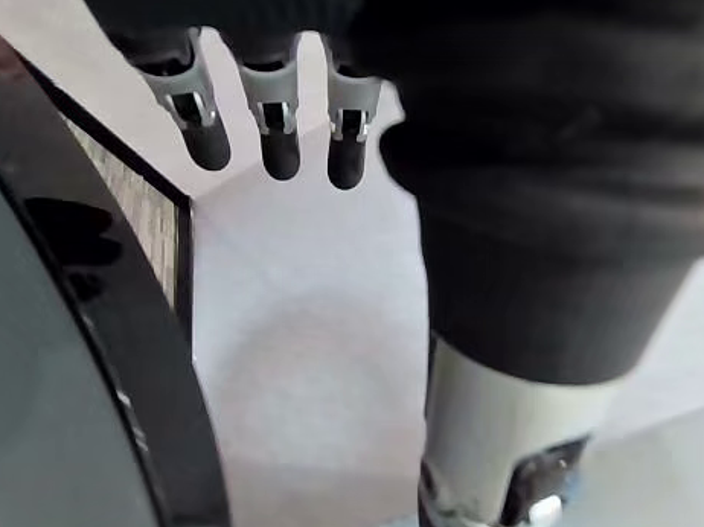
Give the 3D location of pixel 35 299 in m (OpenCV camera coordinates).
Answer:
(-0.043, 0.005, 0.061)

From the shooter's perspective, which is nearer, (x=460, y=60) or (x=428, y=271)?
(x=460, y=60)

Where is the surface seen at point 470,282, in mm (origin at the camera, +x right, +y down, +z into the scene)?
(16, 3, 62)

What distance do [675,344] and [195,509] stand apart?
752 mm

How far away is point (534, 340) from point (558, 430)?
0.019m

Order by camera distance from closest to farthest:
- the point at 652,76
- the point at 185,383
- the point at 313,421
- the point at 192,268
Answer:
the point at 652,76 < the point at 185,383 < the point at 313,421 < the point at 192,268

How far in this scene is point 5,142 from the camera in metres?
0.074

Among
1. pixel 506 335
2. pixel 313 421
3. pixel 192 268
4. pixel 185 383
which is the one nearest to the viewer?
pixel 506 335

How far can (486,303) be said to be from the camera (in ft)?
0.203

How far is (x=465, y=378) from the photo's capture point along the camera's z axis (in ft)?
0.233

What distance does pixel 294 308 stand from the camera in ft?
3.081

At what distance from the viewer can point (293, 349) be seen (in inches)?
34.98

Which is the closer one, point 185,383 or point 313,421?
point 185,383

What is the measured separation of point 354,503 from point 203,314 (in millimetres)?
535

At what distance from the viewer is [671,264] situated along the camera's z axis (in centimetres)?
5.5

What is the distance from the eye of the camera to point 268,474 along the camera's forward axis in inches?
30.65

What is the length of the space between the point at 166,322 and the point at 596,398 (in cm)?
7.7

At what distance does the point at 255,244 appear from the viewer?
3.559ft

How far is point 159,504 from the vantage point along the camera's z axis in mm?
57

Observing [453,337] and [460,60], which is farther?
[453,337]

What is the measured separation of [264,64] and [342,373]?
734 millimetres

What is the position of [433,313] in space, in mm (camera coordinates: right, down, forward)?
(13, 8, 73)

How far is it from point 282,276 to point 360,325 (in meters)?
0.235
